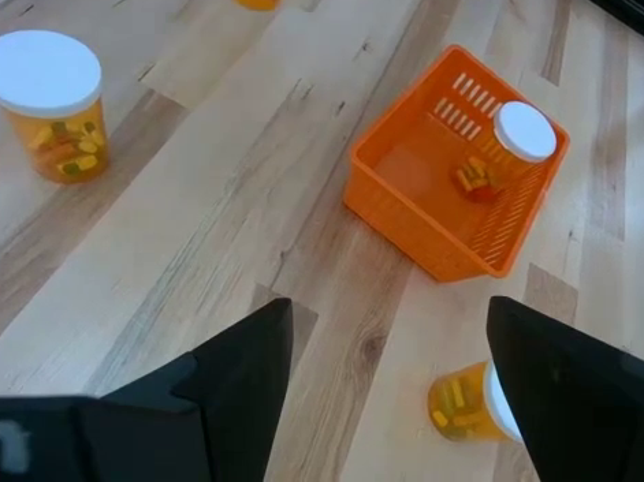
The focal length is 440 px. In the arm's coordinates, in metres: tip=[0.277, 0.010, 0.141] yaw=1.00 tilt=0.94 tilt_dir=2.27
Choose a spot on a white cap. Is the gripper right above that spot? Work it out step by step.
White cap: at (40, 70)
Where the gripper would land: (267, 413)
Gap right in the picture ≈ -0.129 m
Gap up in the picture ≈ 0.121 m
Picture right, in the arm's axes = (cos(yaw), sin(yaw)) = (cos(1.00), sin(1.00)) = (0.540, 0.841)
Picture up, in the arm's axes = (-sin(yaw), cos(yaw)) = (-0.841, 0.540)
Move = gap right * picture right + gap up * picture up = -0.129 * (0.540, 0.841) + 0.121 * (-0.841, 0.540) = (-0.171, -0.043) m
New position = tip + move = (0.277, 0.010) + (-0.171, -0.043) = (0.106, -0.033) m
Distance to move = sqrt((-0.171)^2 + (-0.043)^2) = 0.176 m
Lined up (within 0.02 m)? 0.176 >= 0.02, so no
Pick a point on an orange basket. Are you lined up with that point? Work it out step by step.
Orange basket: at (490, 224)
Where the gripper would land: (267, 413)
Gap right in the picture ≈ 0.138 m
Gap up in the picture ≈ 0.130 m
Picture right, in the arm's axes = (cos(yaw), sin(yaw)) = (cos(1.00), sin(1.00)) = (0.540, 0.841)
Picture up, in the arm's axes = (-sin(yaw), cos(yaw)) = (-0.841, 0.540)
Move = gap right * picture right + gap up * picture up = 0.138 * (0.540, 0.841) + 0.130 * (-0.841, 0.540) = (-0.035, 0.186) m
New position = tip + move = (0.277, 0.010) + (-0.035, 0.186) = (0.242, 0.196) m
Distance to move = sqrt((-0.035)^2 + 0.186^2) = 0.189 m
Lined up (within 0.02 m)? 0.189 >= 0.02, so no
